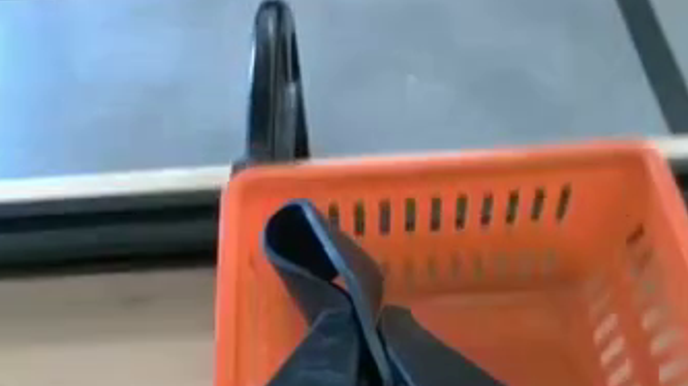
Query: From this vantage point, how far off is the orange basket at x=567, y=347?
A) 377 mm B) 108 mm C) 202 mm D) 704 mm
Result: C) 202 mm
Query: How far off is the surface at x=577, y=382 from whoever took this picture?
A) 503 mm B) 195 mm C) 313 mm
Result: B) 195 mm
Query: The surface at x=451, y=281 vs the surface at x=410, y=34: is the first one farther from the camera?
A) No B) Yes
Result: A) No
